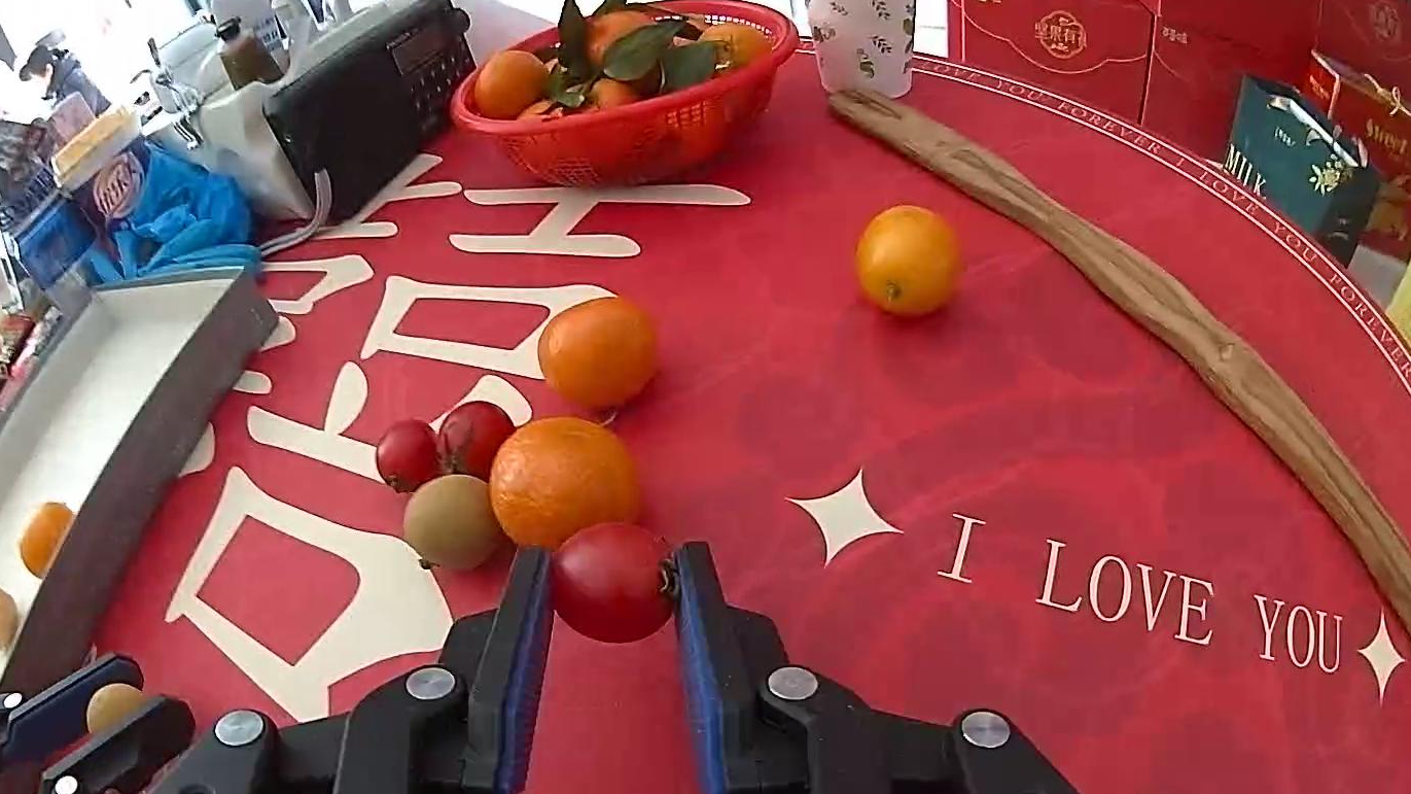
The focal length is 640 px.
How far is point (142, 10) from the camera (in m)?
1.730
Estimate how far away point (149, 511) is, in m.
0.218
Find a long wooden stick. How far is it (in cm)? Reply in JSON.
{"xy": [1154, 304], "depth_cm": 15.5}
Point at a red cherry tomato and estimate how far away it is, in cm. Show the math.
Position in the image: (610, 582)
Edge pixels: (609, 523), (613, 644)
Apparent size = √((613 - 609)² + (644 - 523)²) = 121 px
Actual size ≈ 2.3 cm
Distance from the camera = focal length · actual size / apparent size = 640 · 2.3 / 121 = 12.2 cm
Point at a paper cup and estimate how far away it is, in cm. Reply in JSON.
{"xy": [855, 10], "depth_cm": 25.1}
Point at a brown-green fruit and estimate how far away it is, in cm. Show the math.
Position in the image: (454, 522)
Edge pixels: (433, 480), (469, 571)
Apparent size = √((469 - 433)² + (571 - 480)²) = 98 px
Actual size ≈ 2.6 cm
Distance from the camera = focal length · actual size / apparent size = 640 · 2.6 / 98 = 17.0 cm
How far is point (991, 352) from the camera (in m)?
0.172
